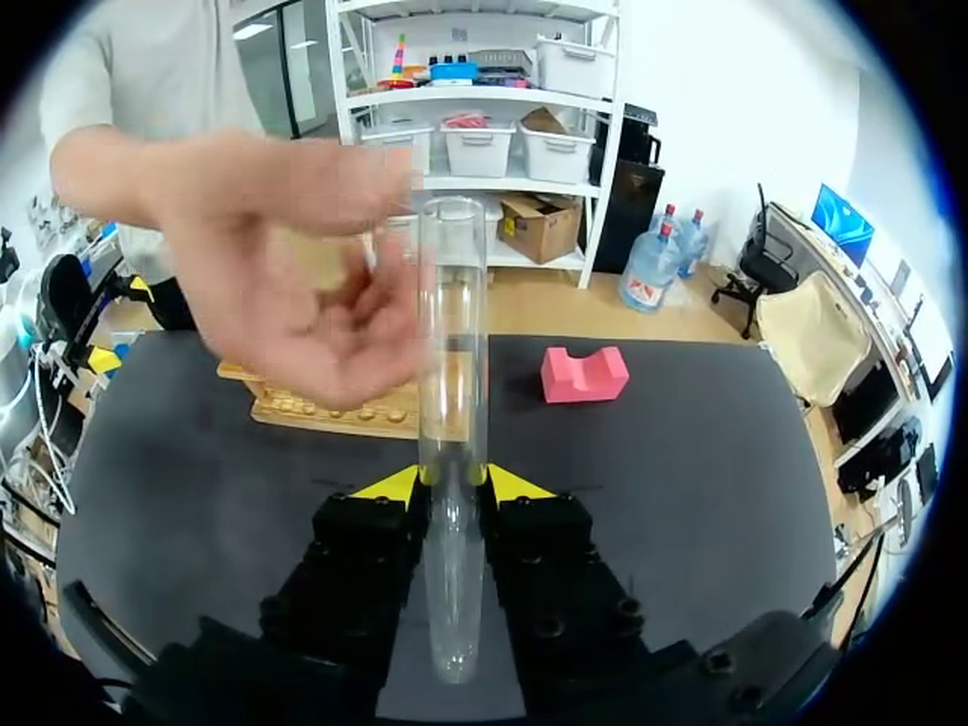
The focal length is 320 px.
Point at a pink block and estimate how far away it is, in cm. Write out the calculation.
Pixel: (596, 377)
Opposite edges: (584, 359), (585, 402)
Apparent span = √((585 − 584)² + (402 − 359)²) = 43 px
Actual span ≈ 4.4 cm
Distance from the camera = focal length × actual span ÷ apparent span = 320 × 4.4 ÷ 43 = 32.7 cm
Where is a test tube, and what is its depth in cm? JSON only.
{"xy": [451, 220], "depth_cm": 9.8}
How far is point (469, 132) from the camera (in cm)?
103.8
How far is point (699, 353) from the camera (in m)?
0.36
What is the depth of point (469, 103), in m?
1.29
